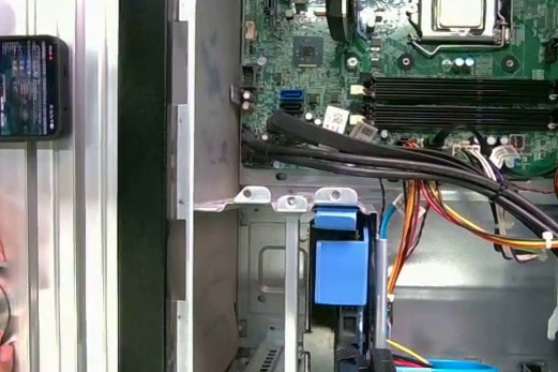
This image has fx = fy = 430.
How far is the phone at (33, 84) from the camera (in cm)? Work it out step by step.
True span ~ 8.0 cm
Edges: (33, 35), (33, 139)
Span in pixels = 139 - 35 = 104 px
Depth = focal length * true span / span in pixels = 430 * 8.0 / 104 = 33.1 cm
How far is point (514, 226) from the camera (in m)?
0.32
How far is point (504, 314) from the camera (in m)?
0.33
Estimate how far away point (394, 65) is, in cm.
31.0
